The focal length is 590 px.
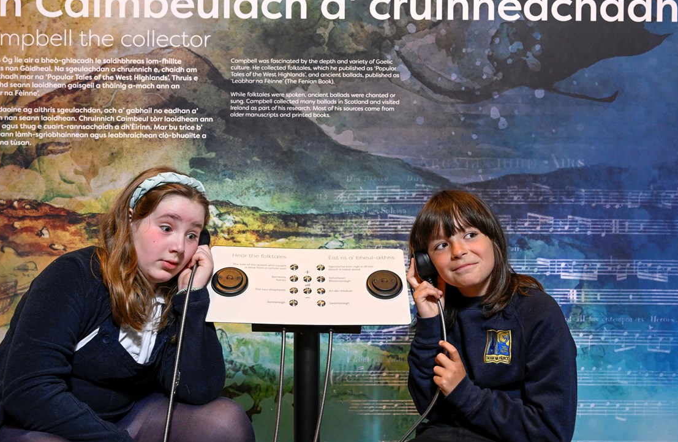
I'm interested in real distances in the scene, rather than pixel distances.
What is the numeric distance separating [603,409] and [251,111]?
1.93m

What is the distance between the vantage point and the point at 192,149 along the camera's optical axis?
2.43 m

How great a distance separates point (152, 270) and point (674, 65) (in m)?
2.28

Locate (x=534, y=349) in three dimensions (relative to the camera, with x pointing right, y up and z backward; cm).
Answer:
(51, -34, -157)

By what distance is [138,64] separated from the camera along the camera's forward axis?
7.89ft

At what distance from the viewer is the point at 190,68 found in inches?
94.9

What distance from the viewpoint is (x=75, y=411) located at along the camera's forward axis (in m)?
1.39

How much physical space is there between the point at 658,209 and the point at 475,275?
1.31 m

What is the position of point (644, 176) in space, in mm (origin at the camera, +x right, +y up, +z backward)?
(1283, 187, -2505)

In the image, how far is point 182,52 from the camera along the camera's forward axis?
2410mm

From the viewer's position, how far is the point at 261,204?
96.0 inches

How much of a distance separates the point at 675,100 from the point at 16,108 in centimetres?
274

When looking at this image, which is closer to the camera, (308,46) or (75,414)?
(75,414)

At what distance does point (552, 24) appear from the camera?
2.48 m

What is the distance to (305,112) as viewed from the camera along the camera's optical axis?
2.44m

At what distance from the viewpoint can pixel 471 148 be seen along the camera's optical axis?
246 cm

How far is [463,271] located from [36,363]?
3.62 feet

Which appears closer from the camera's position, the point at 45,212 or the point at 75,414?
the point at 75,414

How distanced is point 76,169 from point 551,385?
195 cm

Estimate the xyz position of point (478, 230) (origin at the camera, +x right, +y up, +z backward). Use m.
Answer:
(0.40, -0.03, -1.69)

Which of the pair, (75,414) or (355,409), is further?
(355,409)
